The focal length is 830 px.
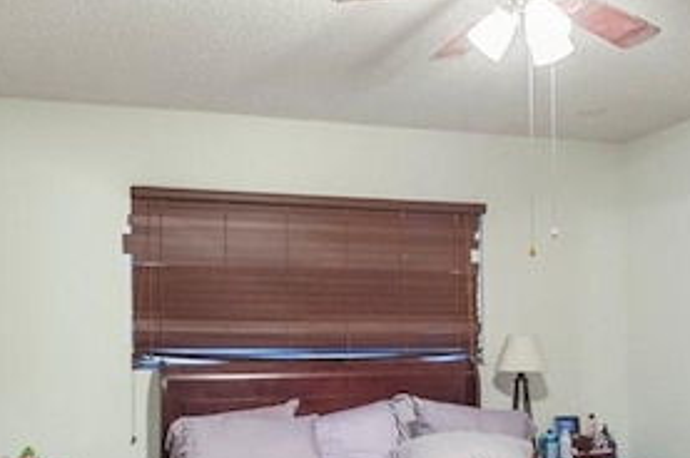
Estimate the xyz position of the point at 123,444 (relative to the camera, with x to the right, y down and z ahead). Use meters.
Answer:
(-1.02, 1.00, 3.72)

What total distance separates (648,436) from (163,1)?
129 inches

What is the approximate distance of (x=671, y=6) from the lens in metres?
2.82

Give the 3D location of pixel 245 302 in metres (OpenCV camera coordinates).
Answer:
(-0.48, 0.36, 3.97)

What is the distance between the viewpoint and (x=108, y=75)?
3490mm

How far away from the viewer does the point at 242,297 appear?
3.96m

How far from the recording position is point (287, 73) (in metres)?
3.45

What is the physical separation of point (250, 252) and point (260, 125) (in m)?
0.63

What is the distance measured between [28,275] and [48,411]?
2.04ft

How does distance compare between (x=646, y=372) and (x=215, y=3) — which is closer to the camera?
(x=215, y=3)

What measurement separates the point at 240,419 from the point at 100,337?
2.57 feet

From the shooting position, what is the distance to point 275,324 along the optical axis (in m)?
4.01

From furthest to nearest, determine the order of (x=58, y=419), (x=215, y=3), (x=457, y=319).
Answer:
1. (x=457, y=319)
2. (x=58, y=419)
3. (x=215, y=3)

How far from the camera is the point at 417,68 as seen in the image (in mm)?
3407

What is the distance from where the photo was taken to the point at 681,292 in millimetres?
4158

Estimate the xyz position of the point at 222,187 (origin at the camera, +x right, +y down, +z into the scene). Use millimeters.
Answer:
(-586, -185, 4026)

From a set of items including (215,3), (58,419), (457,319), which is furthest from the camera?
(457,319)

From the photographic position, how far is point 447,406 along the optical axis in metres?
3.89

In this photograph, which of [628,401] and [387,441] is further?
[628,401]

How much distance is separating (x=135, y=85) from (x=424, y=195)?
1559 mm

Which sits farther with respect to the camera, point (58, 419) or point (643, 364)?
point (643, 364)

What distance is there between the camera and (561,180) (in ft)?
15.1

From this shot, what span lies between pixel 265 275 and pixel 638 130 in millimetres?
2116
